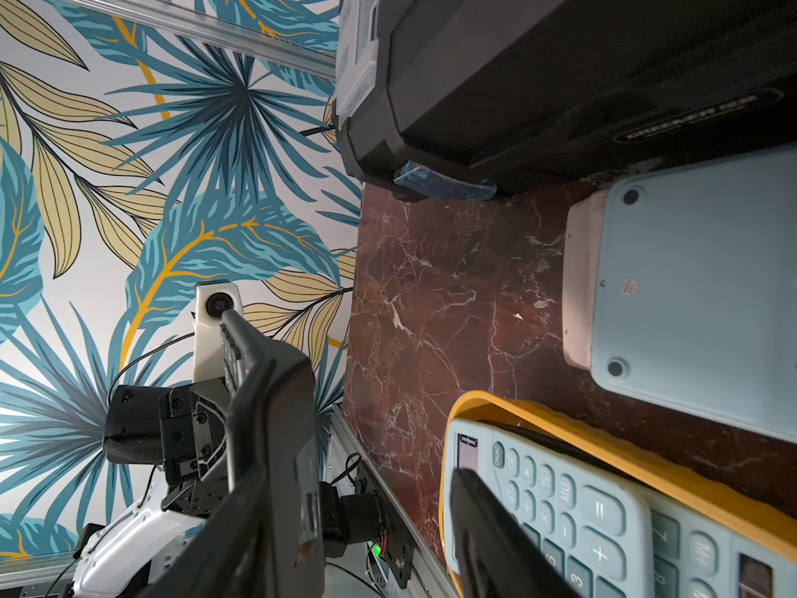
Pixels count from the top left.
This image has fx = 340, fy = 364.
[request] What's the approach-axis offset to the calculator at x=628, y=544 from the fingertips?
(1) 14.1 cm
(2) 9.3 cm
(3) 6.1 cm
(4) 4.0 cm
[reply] 4
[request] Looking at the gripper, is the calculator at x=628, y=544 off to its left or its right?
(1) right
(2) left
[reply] 1
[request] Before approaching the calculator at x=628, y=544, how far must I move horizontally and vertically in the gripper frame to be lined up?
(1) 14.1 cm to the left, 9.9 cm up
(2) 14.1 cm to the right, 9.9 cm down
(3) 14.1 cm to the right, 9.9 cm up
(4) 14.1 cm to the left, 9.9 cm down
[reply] 2
